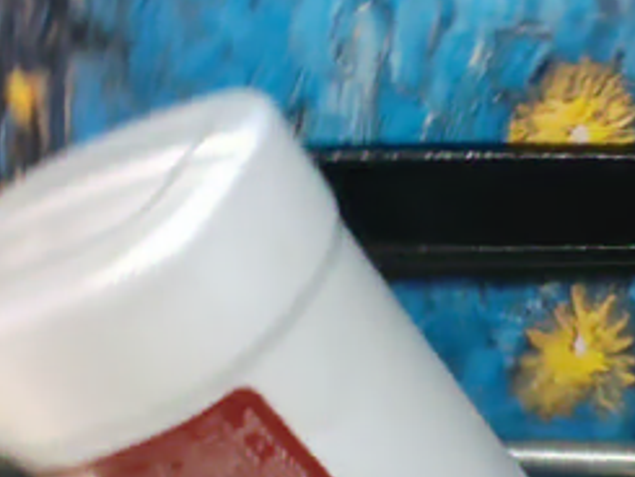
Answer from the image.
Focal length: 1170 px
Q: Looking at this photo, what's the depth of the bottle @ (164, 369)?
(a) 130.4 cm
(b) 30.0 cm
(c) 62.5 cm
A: b
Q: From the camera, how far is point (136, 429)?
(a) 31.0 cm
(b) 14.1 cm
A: a
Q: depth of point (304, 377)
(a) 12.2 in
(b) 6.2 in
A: a
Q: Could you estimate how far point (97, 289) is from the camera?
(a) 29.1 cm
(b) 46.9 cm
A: a
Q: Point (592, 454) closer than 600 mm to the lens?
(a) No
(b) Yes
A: b
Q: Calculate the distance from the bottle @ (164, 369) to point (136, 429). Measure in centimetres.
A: 2.1 cm
